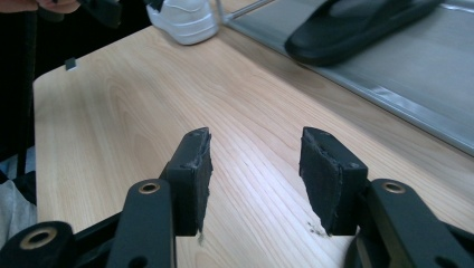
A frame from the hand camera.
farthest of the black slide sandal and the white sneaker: the white sneaker
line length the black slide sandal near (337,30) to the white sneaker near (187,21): 242 mm
